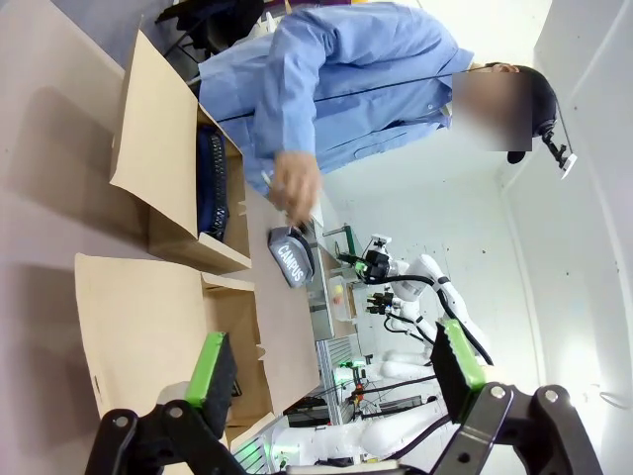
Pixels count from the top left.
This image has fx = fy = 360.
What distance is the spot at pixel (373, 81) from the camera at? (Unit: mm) 754mm.
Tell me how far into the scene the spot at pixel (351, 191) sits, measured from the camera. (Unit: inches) 150.4in.
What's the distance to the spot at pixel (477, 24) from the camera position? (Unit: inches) 82.3in.
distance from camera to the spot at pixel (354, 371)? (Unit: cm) 220.7cm.
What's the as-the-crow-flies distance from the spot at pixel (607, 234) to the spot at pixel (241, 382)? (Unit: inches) 97.2in.
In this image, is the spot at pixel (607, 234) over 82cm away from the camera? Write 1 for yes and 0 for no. 1
